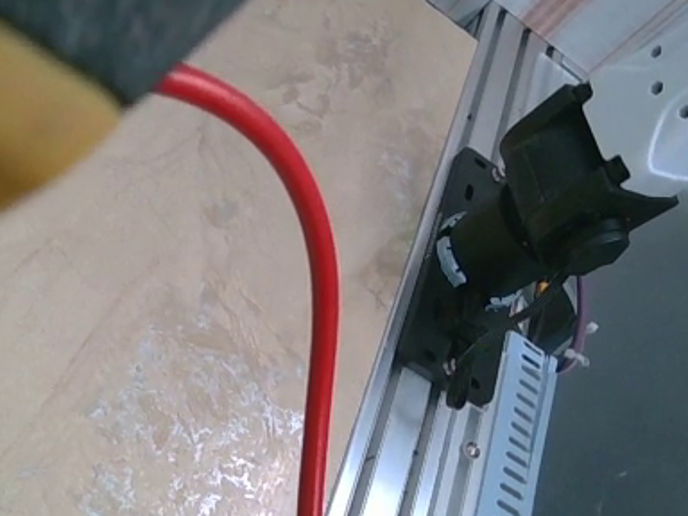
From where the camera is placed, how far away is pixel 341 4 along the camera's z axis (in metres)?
0.562

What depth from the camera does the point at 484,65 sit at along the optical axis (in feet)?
2.057

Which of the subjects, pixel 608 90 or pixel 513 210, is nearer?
pixel 608 90

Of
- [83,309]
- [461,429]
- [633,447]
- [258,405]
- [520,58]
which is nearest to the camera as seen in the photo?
[83,309]

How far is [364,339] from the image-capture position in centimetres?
42.2

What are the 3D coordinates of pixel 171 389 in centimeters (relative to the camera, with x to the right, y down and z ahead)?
(-8.7, 6.6, 34.4)

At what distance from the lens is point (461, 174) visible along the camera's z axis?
528 millimetres

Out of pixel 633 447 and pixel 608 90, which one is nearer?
pixel 608 90

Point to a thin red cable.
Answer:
(318,287)

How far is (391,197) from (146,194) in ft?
0.577

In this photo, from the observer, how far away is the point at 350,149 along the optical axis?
0.491 meters

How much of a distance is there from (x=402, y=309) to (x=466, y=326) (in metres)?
0.043

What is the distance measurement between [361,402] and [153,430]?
0.407ft

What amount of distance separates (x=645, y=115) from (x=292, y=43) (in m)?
0.255

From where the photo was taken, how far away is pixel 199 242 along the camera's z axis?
1.287 feet

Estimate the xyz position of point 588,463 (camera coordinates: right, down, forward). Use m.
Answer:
(0.164, 0.138, 0.472)

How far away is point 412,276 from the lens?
1.532 ft

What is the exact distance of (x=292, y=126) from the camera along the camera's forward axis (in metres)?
0.472
